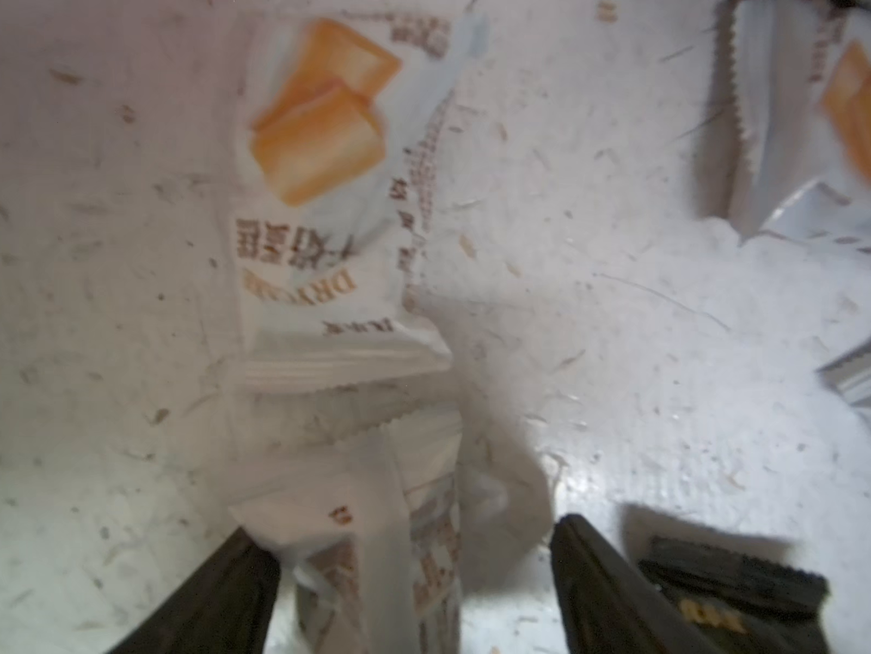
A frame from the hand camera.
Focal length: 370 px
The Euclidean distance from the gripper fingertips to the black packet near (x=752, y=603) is 9.0 centimetres.
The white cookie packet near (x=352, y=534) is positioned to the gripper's left.
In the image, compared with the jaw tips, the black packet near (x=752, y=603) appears lower.
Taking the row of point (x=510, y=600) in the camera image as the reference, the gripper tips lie above it.
